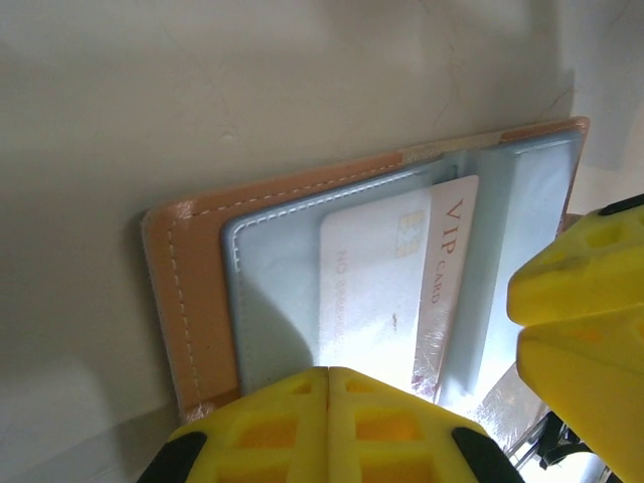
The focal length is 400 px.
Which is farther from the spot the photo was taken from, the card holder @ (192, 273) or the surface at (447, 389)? surface at (447, 389)
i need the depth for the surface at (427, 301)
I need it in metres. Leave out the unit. 0.116
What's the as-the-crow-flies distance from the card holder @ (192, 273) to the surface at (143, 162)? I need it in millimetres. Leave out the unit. 20
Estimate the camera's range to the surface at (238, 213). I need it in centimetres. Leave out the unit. 7.1
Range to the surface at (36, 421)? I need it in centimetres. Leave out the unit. 6.6
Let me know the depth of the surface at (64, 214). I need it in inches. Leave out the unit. 2.3
